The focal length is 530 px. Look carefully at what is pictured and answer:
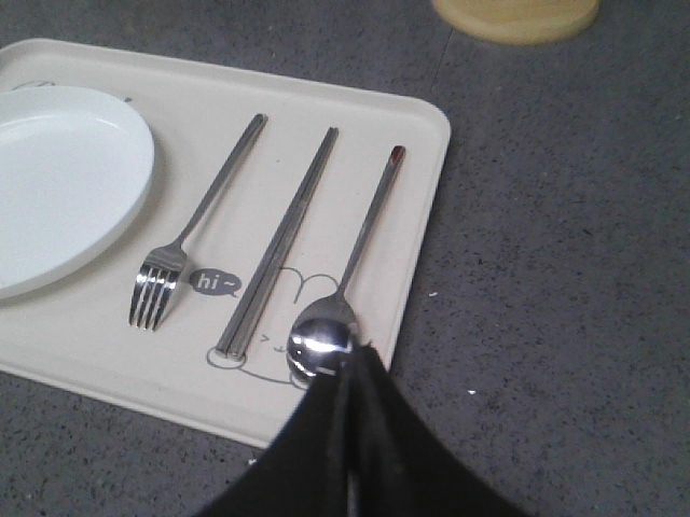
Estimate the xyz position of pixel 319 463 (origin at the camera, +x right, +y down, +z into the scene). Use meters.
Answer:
(-0.003, 0.030, 0.073)

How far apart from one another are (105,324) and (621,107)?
1.274 feet

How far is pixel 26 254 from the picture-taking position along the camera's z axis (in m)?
0.32

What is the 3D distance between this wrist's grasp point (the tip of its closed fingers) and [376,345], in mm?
172

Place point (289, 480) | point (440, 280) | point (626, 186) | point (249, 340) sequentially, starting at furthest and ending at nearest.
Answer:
point (626, 186) > point (440, 280) > point (249, 340) > point (289, 480)

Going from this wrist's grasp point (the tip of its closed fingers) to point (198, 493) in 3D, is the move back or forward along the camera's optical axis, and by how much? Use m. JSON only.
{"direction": "forward", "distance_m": 0.128}

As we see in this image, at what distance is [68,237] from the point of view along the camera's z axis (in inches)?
12.97

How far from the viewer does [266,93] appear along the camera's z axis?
41.8 centimetres

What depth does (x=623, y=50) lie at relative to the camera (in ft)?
1.47

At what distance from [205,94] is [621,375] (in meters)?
0.34

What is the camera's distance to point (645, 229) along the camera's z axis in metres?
0.33

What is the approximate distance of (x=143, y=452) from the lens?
256 millimetres

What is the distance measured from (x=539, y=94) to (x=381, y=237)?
19.1 centimetres

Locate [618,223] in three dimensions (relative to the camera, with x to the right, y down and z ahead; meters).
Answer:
(0.174, -0.014, 0.336)

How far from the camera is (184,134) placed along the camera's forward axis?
39.1 centimetres

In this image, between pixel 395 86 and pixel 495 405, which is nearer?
pixel 495 405

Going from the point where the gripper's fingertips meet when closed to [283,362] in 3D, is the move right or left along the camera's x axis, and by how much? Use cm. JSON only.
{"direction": "left", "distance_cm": 3.4}

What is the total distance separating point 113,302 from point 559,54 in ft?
1.29

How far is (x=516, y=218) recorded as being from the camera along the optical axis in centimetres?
34.1

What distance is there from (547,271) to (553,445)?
102 mm

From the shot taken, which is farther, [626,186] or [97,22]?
[97,22]

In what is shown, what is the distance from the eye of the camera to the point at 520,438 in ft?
0.84

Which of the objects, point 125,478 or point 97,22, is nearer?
point 125,478

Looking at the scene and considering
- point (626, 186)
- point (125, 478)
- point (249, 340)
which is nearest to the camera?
point (125, 478)

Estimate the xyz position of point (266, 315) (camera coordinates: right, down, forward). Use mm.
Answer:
(-42, 39, 300)

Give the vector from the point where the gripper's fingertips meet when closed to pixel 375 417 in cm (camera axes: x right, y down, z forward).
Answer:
(0.2, -0.5, -3.2)

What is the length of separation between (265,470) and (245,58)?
430 mm
